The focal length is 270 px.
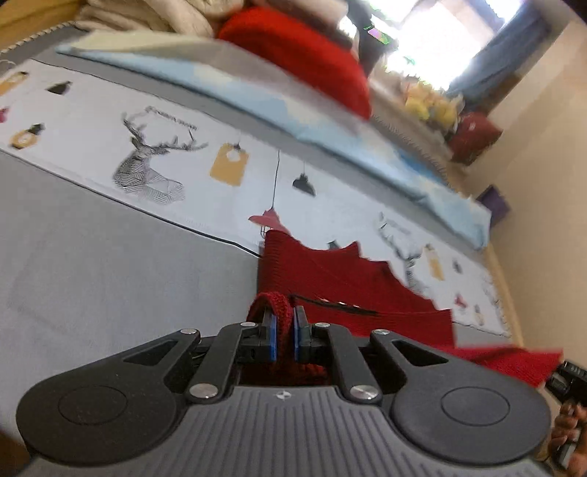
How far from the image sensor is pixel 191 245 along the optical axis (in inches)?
14.08

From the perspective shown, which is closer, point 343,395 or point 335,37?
point 343,395

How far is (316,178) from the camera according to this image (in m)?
0.622

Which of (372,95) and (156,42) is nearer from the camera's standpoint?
(156,42)

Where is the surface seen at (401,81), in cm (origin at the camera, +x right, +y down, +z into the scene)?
(86.5, -123.5, 164.2)

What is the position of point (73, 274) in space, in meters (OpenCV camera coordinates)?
(-0.250, 0.032, 0.248)

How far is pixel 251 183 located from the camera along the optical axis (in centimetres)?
49.1

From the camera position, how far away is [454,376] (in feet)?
0.198

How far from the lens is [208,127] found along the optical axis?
521 millimetres

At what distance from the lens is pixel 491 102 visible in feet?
4.471

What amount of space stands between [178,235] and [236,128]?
0.332 m

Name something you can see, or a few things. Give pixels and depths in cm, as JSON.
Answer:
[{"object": "gray bed cover", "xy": [92, 264], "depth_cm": 26.8}, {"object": "red knit sweater", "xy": [349, 290], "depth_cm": 42.9}]

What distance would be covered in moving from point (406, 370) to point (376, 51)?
109.2cm

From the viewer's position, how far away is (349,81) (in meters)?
0.712

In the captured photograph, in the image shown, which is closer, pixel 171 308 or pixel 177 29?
pixel 171 308

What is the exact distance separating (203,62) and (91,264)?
631mm

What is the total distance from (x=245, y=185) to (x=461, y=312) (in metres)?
0.664

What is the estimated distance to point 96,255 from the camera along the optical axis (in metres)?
0.277
